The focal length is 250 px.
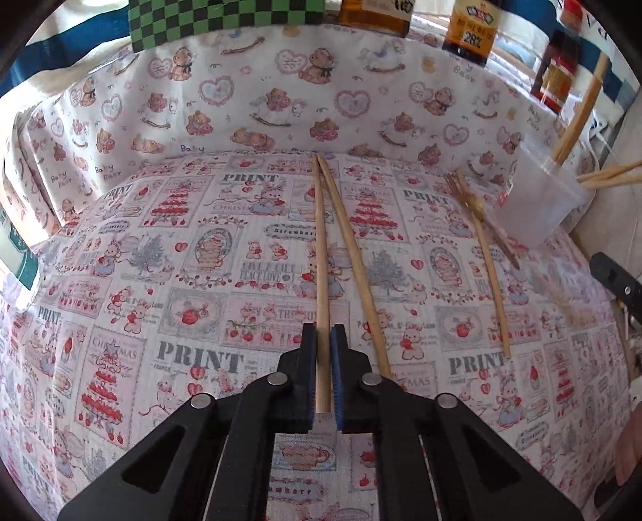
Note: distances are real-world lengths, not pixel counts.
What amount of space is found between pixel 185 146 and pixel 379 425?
0.299 meters

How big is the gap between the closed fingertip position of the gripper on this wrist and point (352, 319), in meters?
0.024

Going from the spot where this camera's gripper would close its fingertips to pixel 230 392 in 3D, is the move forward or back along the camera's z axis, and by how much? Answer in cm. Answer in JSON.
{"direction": "back", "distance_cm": 1.9}

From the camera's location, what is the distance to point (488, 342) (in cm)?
14.0

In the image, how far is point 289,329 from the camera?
0.448 ft

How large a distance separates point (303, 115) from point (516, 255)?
0.260 meters

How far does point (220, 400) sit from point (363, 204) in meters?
0.184

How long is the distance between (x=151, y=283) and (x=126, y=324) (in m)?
0.035

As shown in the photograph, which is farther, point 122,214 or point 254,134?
point 254,134

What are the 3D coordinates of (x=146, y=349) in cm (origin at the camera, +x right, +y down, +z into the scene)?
(-10.5, 4.9, 11.6)

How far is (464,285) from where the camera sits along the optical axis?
166 mm

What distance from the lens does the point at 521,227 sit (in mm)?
199

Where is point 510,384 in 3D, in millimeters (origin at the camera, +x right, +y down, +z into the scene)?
(135, 82, 120)

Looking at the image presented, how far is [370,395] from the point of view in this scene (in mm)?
73

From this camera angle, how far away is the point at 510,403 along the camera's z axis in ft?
0.368

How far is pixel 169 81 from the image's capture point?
0.511 feet

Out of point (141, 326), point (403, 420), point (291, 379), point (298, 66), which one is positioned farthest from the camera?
point (298, 66)

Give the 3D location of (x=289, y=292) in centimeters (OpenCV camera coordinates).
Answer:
(-1.9, 1.5, 15.0)

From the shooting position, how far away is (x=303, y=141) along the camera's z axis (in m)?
0.238

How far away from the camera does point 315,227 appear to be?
0.184m

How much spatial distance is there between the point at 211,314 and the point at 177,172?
0.177 meters

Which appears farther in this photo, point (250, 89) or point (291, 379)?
point (250, 89)

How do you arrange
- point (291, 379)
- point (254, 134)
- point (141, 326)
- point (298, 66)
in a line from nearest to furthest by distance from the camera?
point (291, 379)
point (141, 326)
point (298, 66)
point (254, 134)

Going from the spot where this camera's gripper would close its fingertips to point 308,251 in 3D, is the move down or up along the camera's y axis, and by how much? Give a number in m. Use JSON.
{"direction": "up", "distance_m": 0.046}

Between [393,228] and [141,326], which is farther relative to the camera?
[393,228]

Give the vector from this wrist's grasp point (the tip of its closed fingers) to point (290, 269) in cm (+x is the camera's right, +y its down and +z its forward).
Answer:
(-1.9, -3.3, 3.0)

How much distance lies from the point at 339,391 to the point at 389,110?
252 millimetres
